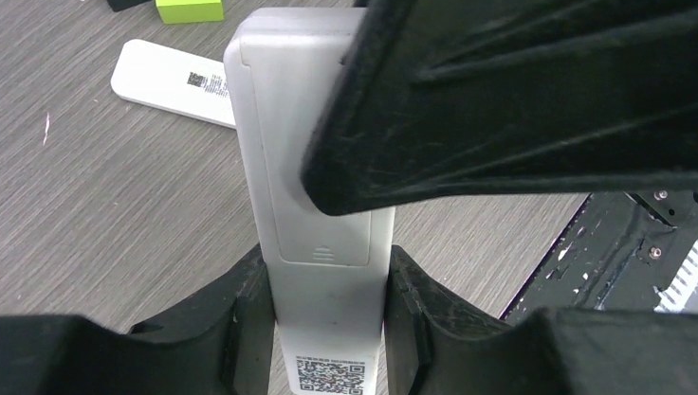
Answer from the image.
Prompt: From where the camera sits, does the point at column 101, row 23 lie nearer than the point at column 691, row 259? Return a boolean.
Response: true

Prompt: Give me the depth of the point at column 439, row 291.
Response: Roughly 9.8 cm.

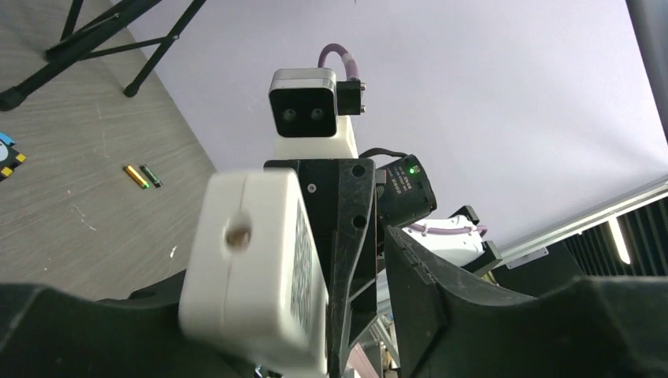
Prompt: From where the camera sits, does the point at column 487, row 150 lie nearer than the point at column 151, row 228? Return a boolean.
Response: false

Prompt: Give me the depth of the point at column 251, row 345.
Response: Roughly 6.5 cm.

